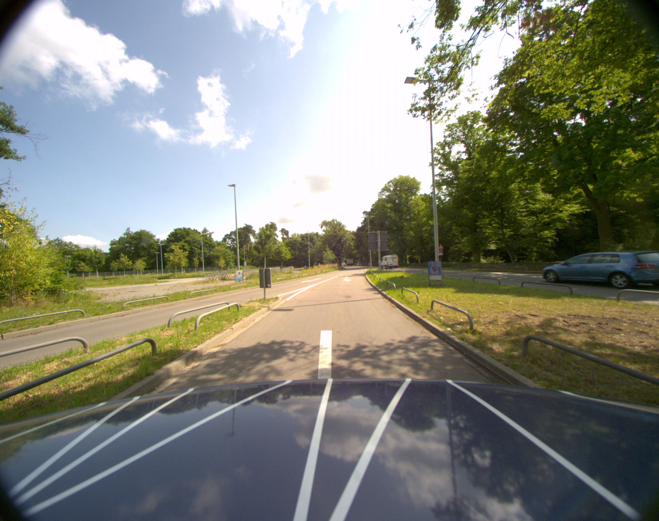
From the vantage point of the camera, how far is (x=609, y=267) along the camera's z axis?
9.19 meters

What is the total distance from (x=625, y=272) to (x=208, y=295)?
1875 centimetres

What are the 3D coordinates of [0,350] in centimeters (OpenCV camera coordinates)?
(-794, 210, 556)

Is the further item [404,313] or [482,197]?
[482,197]

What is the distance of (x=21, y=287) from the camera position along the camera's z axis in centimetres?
1107

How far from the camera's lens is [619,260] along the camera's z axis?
9115mm

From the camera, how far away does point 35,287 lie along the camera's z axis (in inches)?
427

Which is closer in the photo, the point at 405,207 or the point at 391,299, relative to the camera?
the point at 391,299

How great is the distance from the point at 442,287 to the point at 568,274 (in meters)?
5.88

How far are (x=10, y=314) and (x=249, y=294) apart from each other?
9475mm

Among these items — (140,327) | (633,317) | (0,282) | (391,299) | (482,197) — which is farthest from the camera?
(482,197)

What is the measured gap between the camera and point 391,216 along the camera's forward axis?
6334 cm

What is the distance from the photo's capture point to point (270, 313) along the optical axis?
25.6ft

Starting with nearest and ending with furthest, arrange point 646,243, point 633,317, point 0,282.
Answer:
1. point 633,317
2. point 0,282
3. point 646,243

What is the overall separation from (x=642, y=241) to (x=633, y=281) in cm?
1161

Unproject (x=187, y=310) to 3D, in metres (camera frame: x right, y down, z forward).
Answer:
(-5.86, 1.94, 9.48)

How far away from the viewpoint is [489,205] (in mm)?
24824

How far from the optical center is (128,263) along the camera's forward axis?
58387 mm

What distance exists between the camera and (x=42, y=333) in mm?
6721

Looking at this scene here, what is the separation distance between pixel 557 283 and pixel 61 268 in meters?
28.0

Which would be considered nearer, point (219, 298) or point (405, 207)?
point (219, 298)

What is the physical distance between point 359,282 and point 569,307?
13.0m

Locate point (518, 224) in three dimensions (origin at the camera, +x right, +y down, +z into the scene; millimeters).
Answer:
(18830, -3867, 23177)
